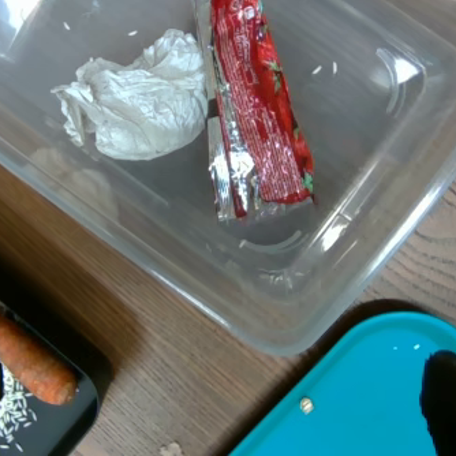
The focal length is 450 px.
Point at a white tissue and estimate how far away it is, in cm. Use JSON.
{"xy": [137, 103], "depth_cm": 24.9}
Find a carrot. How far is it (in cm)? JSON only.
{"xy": [45, 376], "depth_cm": 28.8}
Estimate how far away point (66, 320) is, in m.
0.316
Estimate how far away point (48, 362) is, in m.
0.292
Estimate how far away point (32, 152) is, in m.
0.302
